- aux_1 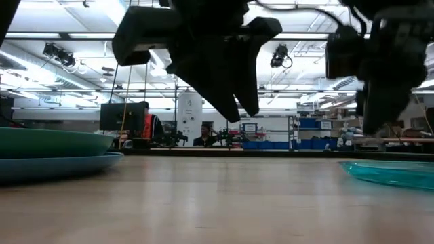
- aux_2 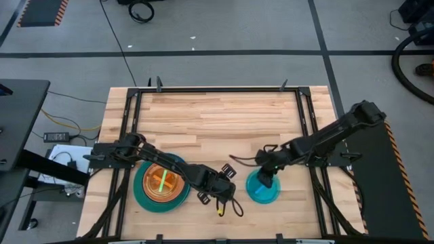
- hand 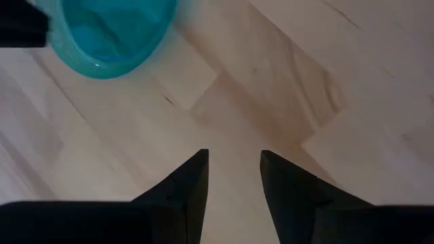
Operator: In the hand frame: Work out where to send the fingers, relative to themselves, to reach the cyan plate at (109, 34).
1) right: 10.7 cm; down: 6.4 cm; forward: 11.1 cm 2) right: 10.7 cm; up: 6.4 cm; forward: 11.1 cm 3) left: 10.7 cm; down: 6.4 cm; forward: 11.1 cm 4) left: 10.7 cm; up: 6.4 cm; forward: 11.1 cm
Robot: 4
